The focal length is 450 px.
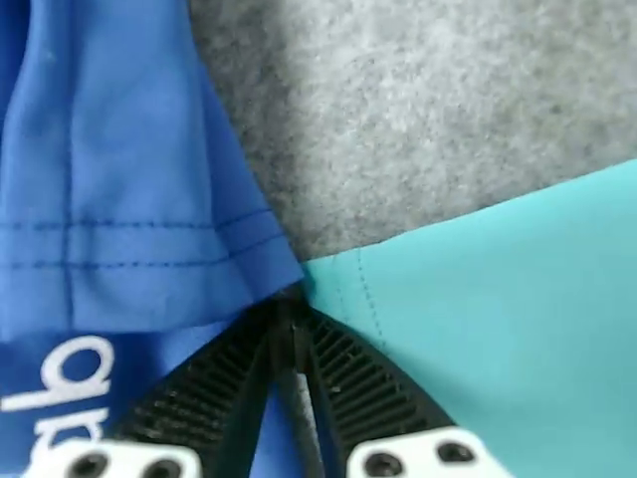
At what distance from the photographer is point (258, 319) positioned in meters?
0.114

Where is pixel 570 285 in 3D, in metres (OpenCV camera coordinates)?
(0.062, 0.012, 0.107)

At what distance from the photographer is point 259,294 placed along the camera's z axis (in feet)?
0.332

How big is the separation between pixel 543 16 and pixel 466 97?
0.078 ft

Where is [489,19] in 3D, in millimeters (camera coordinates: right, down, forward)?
(42, -50, 105)

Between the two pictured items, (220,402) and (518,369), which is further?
(518,369)

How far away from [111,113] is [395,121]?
64 millimetres

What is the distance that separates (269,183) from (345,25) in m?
0.043

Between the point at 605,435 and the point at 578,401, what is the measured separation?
0.010 metres

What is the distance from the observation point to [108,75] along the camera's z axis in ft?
0.252

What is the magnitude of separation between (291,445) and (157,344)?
1.73 inches

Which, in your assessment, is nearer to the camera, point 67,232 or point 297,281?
point 67,232

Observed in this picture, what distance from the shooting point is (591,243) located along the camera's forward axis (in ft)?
0.346

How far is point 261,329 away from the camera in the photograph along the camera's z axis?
11.1cm

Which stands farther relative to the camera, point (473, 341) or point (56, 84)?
point (473, 341)

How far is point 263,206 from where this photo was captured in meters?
0.106

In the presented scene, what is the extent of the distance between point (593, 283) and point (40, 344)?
119 mm

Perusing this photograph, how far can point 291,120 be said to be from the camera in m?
0.115

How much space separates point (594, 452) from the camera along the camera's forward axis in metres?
0.110

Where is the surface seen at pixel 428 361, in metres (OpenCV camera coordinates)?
(0.031, 0.032, 0.115)

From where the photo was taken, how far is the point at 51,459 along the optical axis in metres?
0.072
